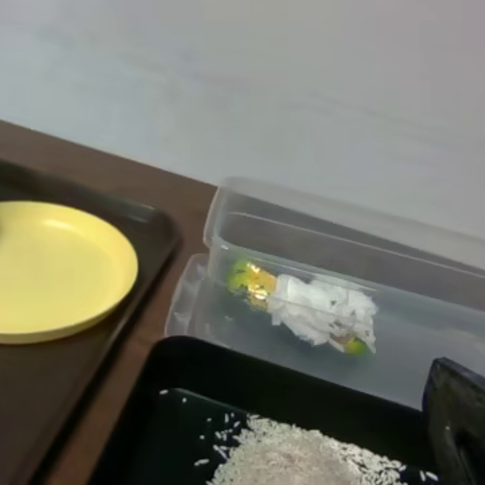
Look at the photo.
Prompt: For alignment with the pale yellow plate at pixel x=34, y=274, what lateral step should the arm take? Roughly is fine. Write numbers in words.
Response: one hundred forty-three millimetres left

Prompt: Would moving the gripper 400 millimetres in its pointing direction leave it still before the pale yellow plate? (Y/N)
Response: N

